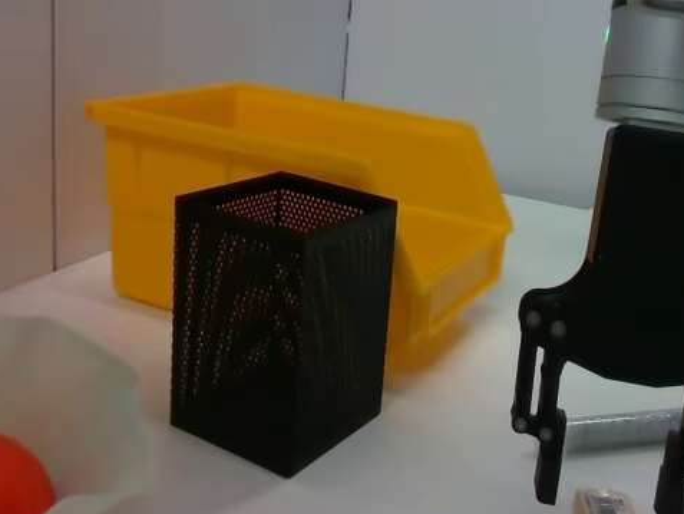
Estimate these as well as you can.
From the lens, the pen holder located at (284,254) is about 35 centimeters away.
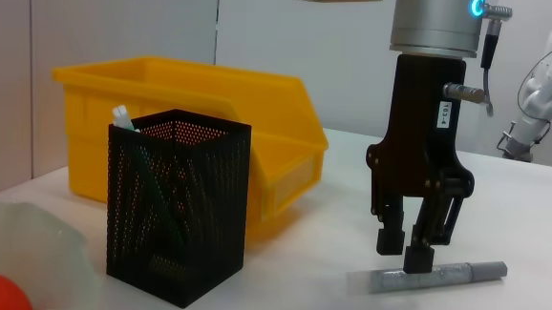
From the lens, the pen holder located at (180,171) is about 36 centimeters away.
